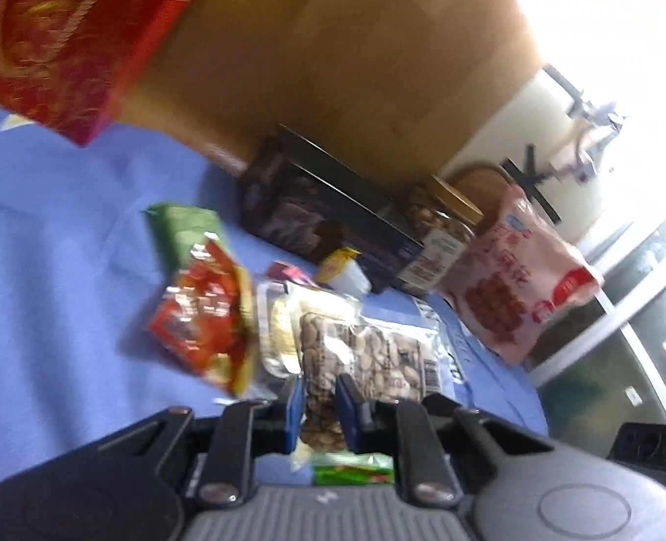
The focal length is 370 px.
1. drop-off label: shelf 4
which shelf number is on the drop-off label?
the label says shelf 4.
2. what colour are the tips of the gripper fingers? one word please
blue
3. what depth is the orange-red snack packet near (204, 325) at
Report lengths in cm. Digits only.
20.8
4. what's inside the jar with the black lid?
the jar's lid is actually gold or yellowish, not black, and it looks like it holds something brown.
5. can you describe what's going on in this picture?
a gripper with two fingers is reaching toward a bunch of packaged snacks on a cloth-covered table. there are shiny packets, clear bags of what look like nuts or beans, a box, a jar and a larger bag. the view is tilted, with a bright window area off to the right.
